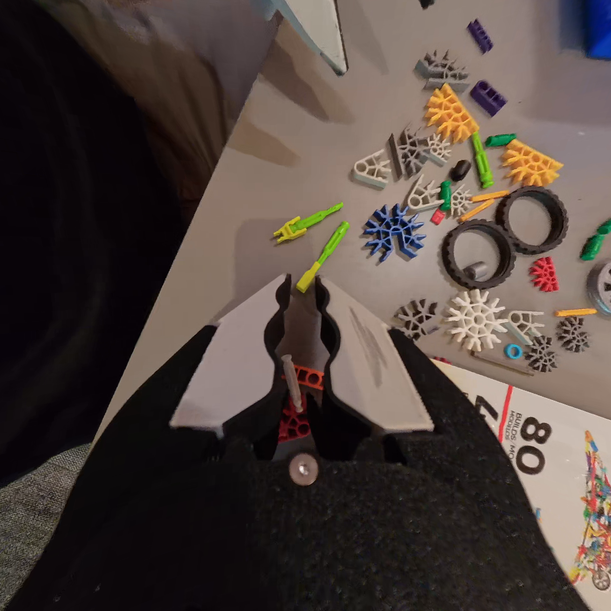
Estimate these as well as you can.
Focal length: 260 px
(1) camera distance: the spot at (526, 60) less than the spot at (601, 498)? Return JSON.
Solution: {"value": false}
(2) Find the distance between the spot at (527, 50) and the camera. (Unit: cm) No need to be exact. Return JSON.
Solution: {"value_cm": 18}
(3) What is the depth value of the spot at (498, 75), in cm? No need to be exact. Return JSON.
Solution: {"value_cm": 18}
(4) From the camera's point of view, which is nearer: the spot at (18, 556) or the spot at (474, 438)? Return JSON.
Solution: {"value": "spot at (474, 438)"}
